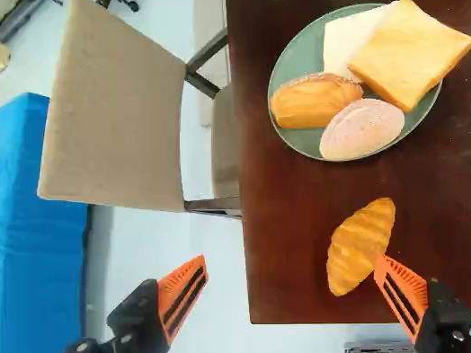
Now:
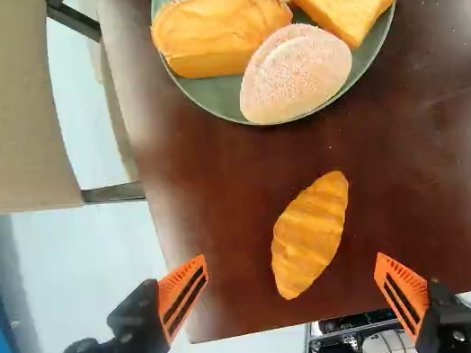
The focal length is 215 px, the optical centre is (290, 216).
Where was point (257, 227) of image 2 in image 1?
[318, 236]
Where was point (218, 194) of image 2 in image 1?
[293, 208]
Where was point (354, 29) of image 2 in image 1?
[407, 99]
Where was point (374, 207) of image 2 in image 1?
[418, 230]
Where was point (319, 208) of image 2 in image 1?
[369, 223]
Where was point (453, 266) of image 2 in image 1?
out of view
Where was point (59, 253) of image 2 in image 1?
[142, 253]
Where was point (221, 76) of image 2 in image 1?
[310, 128]
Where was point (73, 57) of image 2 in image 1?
[187, 107]
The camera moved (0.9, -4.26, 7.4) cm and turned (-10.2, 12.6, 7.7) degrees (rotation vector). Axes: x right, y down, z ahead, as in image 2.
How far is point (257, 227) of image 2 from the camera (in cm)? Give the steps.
Match in image 1: (318, 236)
Lens distortion: small
Corrected for the turn = (318, 236) rotated by (10.2, -12.6, -7.7) degrees = (270, 197)
Shift in y = 197 - 227 = -30 px
Pixels from centre = 197 - 216 = -19 px
Depth = (focal length * move down - pixels from centre * move ahead) / shift = (215 * (-4.26) - (-19) * 7.4) / (-30) = (-915.9 - (-140.6)) / (-30) = -775.3 / (-30) = 25.8 cm
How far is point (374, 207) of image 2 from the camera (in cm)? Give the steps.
Match in image 1: (418, 230)
Lens distortion: small
Corrected for the turn = (418, 230) rotated by (10.2, -12.6, -7.7) degrees = (360, 179)
Shift in y = 179 - 207 = -28 px
Pixels from centre = 179 - 216 = -37 px
Depth = (focal length * move down - pixels from centre * move ahead) / shift = (215 * (-4.26) - (-37) * 7.4) / (-28) = (-915.9 - (-273.8)) / (-28) = -642.1 / (-28) = 22.9 cm
